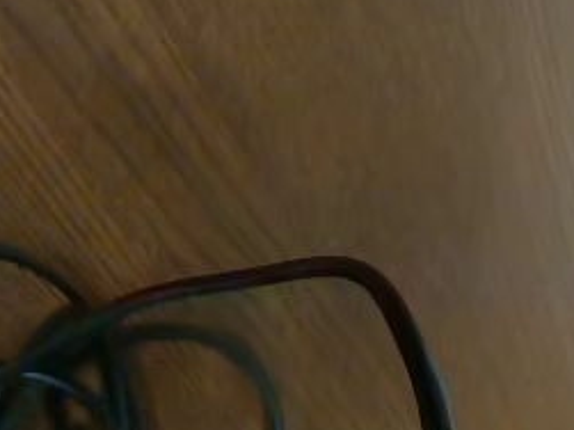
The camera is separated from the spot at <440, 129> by 283 millimetres.
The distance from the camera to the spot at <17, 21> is 188 millimetres.
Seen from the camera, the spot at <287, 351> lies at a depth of 256 millimetres.
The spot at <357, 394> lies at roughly 281 millimetres from the camera.
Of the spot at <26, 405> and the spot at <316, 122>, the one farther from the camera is the spot at <316, 122>.
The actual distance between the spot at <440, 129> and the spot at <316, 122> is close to 61 millimetres.
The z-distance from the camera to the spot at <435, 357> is 307 millimetres.
